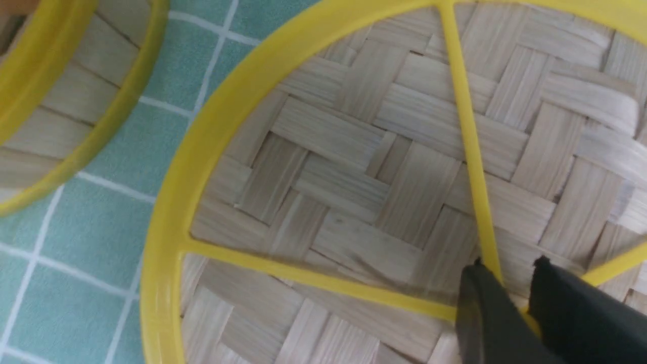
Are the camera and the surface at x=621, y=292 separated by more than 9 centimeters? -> yes
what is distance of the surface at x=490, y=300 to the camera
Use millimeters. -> 98
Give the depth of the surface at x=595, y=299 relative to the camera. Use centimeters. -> 9.6
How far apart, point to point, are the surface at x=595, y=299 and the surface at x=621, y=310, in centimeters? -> 0.5
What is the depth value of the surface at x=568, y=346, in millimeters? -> 103
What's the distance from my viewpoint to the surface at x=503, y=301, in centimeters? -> 9.8
